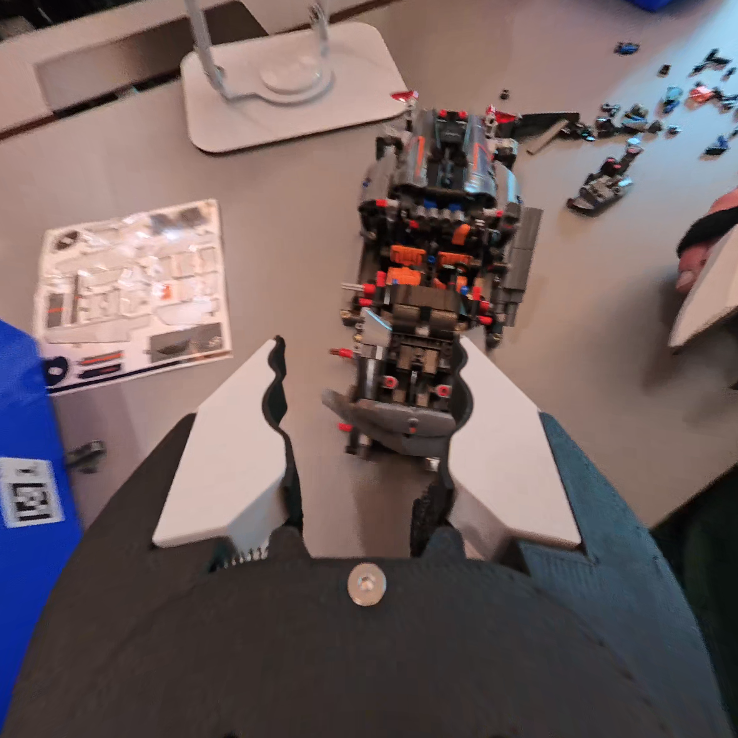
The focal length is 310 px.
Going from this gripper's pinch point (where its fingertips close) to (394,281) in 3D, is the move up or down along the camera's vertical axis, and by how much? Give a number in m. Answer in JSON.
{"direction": "up", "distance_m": 0.044}

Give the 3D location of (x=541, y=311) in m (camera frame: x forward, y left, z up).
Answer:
(0.242, -0.135, 0.045)

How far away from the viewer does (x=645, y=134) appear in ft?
0.990

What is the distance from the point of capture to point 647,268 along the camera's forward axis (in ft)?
0.828

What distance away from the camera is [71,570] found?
0.178ft

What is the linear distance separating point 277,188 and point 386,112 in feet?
0.462

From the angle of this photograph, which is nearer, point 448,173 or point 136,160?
point 448,173

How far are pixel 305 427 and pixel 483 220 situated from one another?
0.616 ft

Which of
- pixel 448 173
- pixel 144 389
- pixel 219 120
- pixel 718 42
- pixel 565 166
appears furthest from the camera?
pixel 718 42

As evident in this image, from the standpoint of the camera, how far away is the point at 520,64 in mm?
342

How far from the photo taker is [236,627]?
0.045 meters

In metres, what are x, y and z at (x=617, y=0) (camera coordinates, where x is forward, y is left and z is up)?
(0.377, -0.302, 0.448)

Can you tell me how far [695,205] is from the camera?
0.892 feet

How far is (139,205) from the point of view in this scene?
286 millimetres

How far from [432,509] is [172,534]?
16.2cm

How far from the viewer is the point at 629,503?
19.6 centimetres

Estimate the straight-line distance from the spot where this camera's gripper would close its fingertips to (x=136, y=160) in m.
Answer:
0.336

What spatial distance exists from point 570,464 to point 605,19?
22.54 inches

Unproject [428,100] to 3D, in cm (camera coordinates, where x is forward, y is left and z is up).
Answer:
(32.5, -6.3, 28.2)

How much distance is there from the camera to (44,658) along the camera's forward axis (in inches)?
1.77

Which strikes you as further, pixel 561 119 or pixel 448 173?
pixel 561 119

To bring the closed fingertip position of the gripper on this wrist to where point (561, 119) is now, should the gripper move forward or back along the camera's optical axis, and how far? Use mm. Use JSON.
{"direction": "forward", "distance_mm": 146}

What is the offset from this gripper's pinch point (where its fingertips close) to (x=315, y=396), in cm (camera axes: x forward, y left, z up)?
(7.2, 3.9, -3.6)

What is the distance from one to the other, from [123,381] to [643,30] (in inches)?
25.60

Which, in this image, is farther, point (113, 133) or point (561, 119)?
point (113, 133)

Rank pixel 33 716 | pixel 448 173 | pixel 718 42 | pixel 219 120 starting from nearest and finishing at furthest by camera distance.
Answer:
pixel 33 716
pixel 448 173
pixel 219 120
pixel 718 42

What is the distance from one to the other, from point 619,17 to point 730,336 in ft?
1.357
